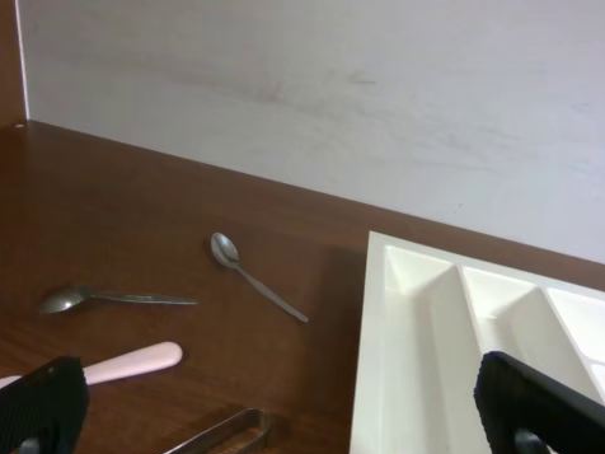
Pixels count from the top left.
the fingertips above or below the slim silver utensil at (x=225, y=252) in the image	below
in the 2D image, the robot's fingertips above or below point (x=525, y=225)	below
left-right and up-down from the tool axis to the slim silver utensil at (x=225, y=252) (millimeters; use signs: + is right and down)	-63, 142
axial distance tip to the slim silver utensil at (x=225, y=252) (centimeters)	31.3
